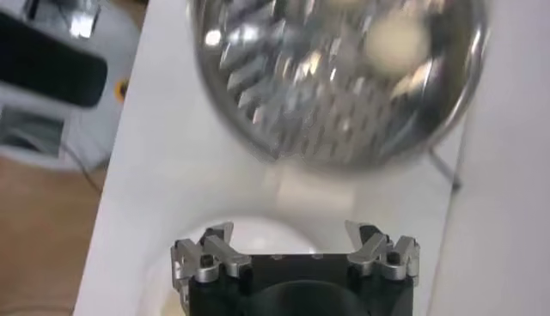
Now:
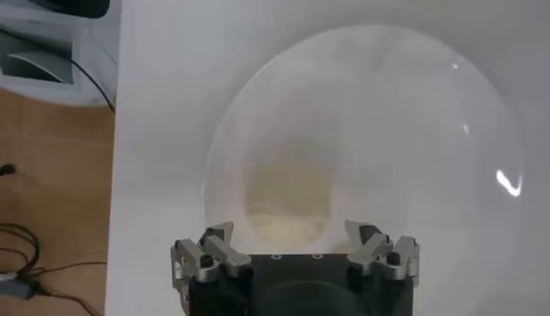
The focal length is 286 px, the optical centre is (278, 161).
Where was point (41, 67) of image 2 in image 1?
[31, 140]
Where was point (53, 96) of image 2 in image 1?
[39, 163]
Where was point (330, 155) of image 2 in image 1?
hidden
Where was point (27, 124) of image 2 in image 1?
[9, 176]
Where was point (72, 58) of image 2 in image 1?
[61, 138]
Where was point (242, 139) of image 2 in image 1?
[166, 274]
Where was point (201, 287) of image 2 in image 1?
on the gripper
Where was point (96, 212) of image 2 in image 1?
[59, 259]
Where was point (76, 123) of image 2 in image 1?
[54, 178]
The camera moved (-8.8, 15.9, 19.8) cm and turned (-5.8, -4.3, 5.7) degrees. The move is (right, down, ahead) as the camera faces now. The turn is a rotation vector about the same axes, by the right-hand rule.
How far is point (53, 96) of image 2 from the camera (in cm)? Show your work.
Match in image 1: (39, 163)
Lens distortion: small
Corrected for the turn = (39, 163) rotated by (5.8, 4.3, -5.7) degrees = (73, 156)
Parallax in y = 156 - 96 = 60 px
Pixels from centre = 156 - 161 = -5 px
Depth = (focal length * move down - pixels from centre * move ahead) / parallax = (286 * 15.9 - (-5) * 19.8) / 60 = (4547.4 - (-99)) / 60 = 4646.4 / 60 = 77.4 cm
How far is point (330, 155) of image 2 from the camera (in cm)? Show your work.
Match in image 1: hidden, so can't triangulate
Depth: about 27.2 cm
